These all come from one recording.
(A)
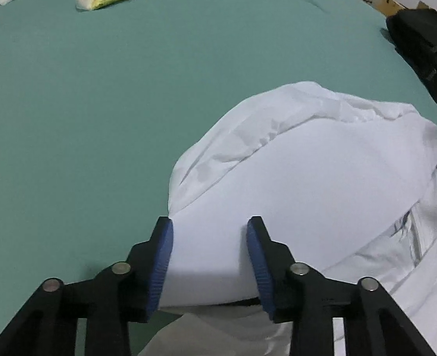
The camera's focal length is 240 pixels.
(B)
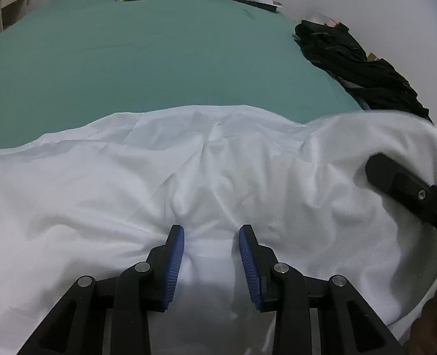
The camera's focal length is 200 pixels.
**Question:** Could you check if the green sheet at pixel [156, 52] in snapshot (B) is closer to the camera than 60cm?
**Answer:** Yes.

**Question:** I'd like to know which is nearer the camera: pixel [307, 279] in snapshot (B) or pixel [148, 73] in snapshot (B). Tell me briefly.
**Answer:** Pixel [307, 279] in snapshot (B) is closer to the camera.

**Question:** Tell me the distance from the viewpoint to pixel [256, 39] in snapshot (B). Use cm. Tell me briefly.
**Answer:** 37.3cm.

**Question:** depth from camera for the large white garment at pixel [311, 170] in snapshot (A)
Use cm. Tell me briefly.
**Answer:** Approximately 14.7cm.

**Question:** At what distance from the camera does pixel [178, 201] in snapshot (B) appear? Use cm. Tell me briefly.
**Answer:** 12.9cm.

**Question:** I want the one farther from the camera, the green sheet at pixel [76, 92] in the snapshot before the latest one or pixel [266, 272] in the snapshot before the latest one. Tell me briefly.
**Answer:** The green sheet at pixel [76, 92] in the snapshot before the latest one, by depth.

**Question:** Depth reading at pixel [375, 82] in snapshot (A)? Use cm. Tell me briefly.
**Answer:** Roughly 25.4cm from the viewpoint.

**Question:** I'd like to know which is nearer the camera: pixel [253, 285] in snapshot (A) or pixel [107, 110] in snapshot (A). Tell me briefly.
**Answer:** Should be pixel [253, 285] in snapshot (A).

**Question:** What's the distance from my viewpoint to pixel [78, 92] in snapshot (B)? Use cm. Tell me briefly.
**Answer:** Close to 15.7cm.

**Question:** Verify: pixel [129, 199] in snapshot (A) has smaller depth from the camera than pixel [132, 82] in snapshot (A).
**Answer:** Yes.

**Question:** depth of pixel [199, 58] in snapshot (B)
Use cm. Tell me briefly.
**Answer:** About 24.3cm.

